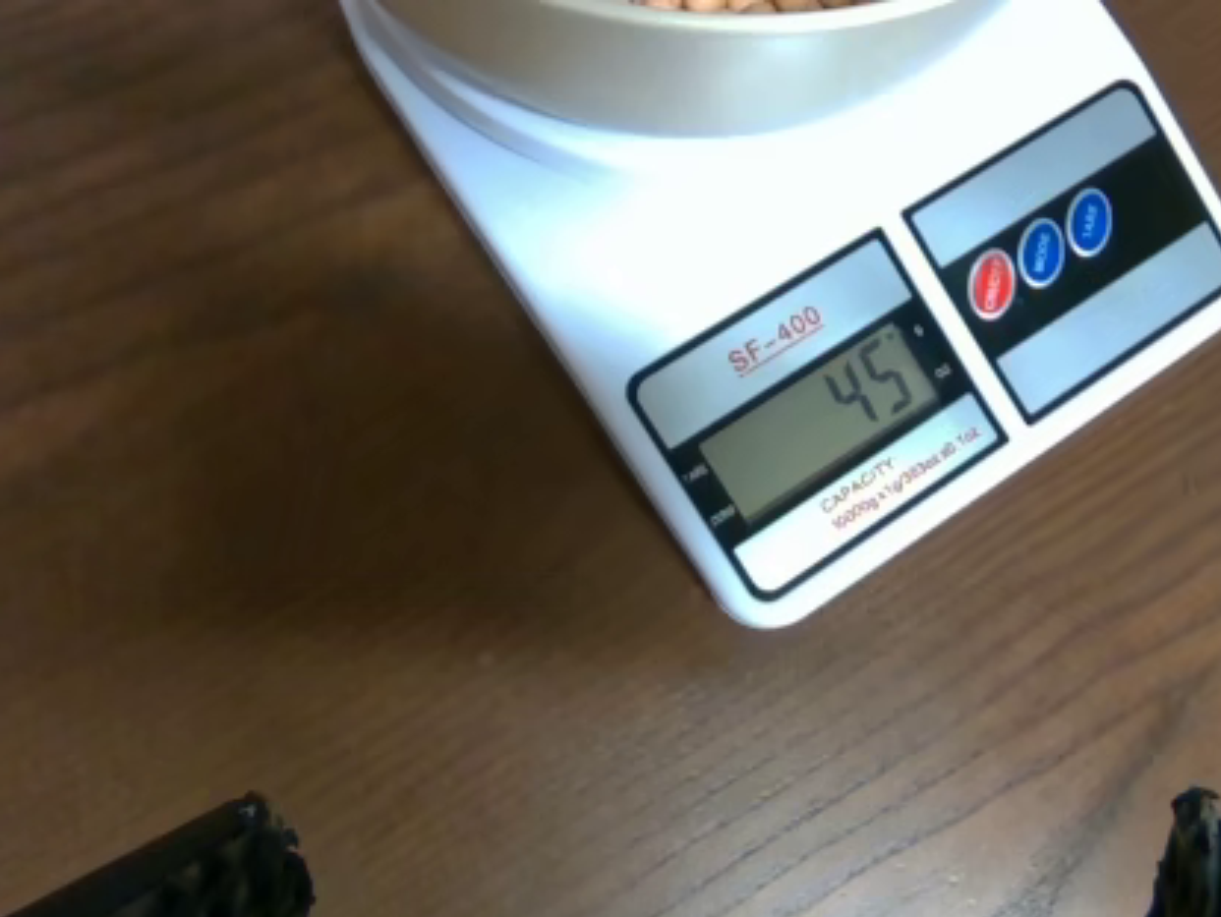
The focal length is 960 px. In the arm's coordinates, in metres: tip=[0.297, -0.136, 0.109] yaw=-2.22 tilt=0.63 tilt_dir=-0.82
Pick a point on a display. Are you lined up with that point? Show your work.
Display: at (830, 414)
Where the gripper would land if lowered straight down: (666, 773)
Offset right in the picture ≈ 0.033 m
Offset up in the picture ≈ 0.076 m
Picture right, in the arm's axes = (cos(yaw), sin(yaw)) = (cos(-2.22), sin(-2.22)) = (-0.605, -0.797)
Picture up, in the arm's axes = (-sin(yaw), cos(yaw)) = (0.797, -0.605)
Move = offset right × picture right + offset up × picture up = 0.033 × (-0.605, -0.797) + 0.076 × (0.797, -0.605) = (0.041, -0.072) m
Goal = tip + move = (0.297, -0.136) + (0.041, -0.072) = (0.338, -0.208) m
Distance to move = √(0.041² + (-0.072)²) = 0.083 m
Lined up (within 0.02 m)? 0.083 ≥ 0.02, so no
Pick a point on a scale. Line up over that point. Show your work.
Scale: at (856, 296)
Where the gripper would land if lowered straight down: (666, 773)
Offset right in the picture ≈ 0.038 m
Offset up in the picture ≈ 0.103 m
Picture right, in the arm's axes = (cos(yaw), sin(yaw)) = (cos(-2.22), sin(-2.22)) = (-0.605, -0.797)
Picture up, in the arm's axes = (-sin(yaw), cos(yaw)) = (0.797, -0.605)
Move = offset right × picture right + offset up × picture up = 0.038 × (-0.605, -0.797) + 0.103 × (0.797, -0.605) = (0.059, -0.093) m
Goal = tip + move = (0.297, -0.136) + (0.059, -0.093) = (0.356, -0.229) m
Distance to move = √(0.059² + (-0.093)²) = 0.110 m
Lined up before the move (within 0.02 m)? 0.110 ≥ 0.02, so no
